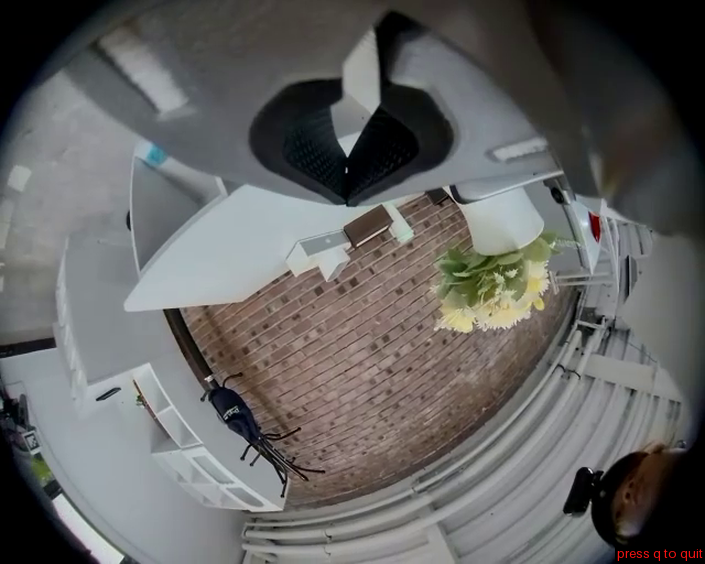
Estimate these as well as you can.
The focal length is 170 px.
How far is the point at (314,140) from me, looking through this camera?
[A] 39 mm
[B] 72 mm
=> [B]
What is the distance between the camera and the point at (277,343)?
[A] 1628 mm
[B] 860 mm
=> [B]
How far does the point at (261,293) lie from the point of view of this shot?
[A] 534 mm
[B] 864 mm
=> [B]
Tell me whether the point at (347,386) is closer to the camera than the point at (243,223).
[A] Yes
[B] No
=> [B]
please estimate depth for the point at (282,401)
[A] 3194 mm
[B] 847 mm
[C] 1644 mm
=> [B]
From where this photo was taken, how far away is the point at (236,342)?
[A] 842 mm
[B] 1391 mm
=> [A]
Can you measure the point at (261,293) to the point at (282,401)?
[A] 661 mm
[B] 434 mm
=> [A]
